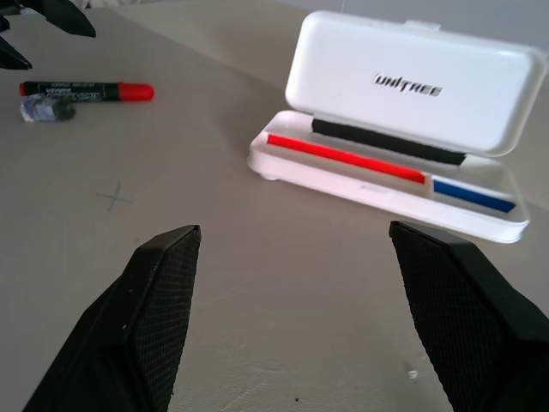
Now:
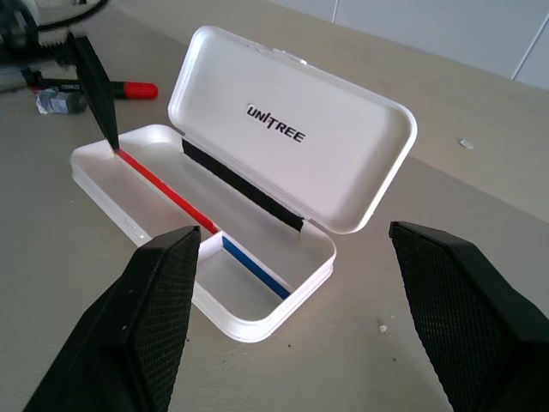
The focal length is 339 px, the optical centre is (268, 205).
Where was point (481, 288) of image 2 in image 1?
on the gripper
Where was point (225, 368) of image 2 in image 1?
hidden
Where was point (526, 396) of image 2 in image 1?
on the gripper
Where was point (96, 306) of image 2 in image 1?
on the gripper
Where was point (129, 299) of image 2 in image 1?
on the gripper
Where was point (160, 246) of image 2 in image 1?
on the gripper
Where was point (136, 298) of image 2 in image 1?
on the gripper
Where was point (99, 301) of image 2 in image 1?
on the gripper
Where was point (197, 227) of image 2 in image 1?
on the gripper
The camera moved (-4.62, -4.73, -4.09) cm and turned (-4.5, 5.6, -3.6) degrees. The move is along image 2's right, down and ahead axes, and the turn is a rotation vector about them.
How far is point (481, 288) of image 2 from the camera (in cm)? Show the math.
Same point in image 1: it moves with the camera, so can't triangulate
Estimated depth ≈ 6.4 cm
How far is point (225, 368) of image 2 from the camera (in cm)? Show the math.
Same point in image 1: hidden, so can't triangulate
Estimated depth ≈ 16.8 cm
